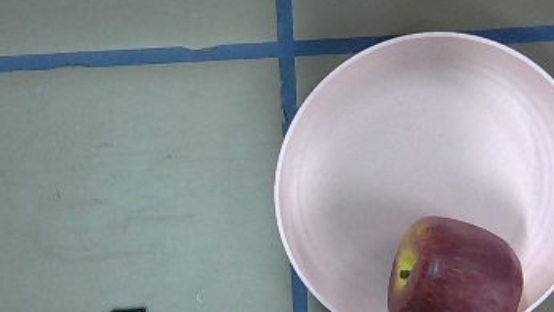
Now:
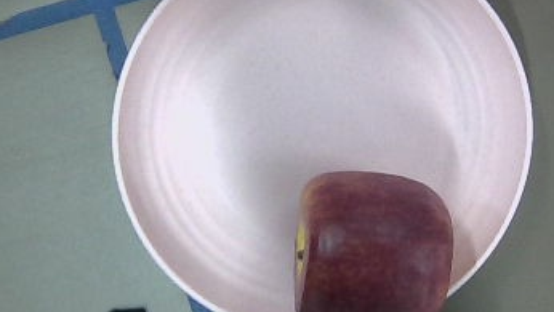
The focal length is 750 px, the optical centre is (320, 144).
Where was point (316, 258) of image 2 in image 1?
[425, 276]
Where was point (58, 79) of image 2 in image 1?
[238, 100]
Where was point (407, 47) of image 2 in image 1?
[507, 134]
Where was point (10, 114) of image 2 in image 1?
[194, 119]
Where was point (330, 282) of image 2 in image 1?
[435, 296]
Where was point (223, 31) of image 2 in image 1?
[375, 92]
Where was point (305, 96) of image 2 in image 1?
[422, 154]
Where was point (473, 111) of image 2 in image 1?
[546, 192]
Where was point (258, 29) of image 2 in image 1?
[400, 97]
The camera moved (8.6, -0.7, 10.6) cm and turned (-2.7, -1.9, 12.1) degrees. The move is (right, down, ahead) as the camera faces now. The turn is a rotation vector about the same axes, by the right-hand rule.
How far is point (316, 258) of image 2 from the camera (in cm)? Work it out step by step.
In image 1: (425, 276)
Lens distortion: small
With the camera's turn undone = (425, 276) rotated by (2.7, 1.9, -12.1) degrees = (471, 213)
Parallax in x = 471 − 316 = 155 px
Pixels from centre = 471 − 320 = 151 px
Depth = (focal length × move right − pixels from centre × move ahead) ÷ parallax = (750 × 8.6 − 151 × 10.6) ÷ 155 = (6450 − 1600.6) ÷ 155 = 4849.4 ÷ 155 = 31.3 cm
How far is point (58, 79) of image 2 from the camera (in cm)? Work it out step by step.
In image 1: (238, 100)
Lens distortion: small
With the camera's turn undone = (238, 100) rotated by (2.7, 1.9, -12.1) degrees = (252, 80)
Parallax in x = 252 − 58 = 194 px
Pixels from centre = 252 − 320 = -68 px
Depth = (focal length × move right − pixels from centre × move ahead) ÷ parallax = (750 × 8.6 − (-68) × 10.6) ÷ 194 = (6450 − (-720.8)) ÷ 194 = 7170.8 ÷ 194 = 37.0 cm
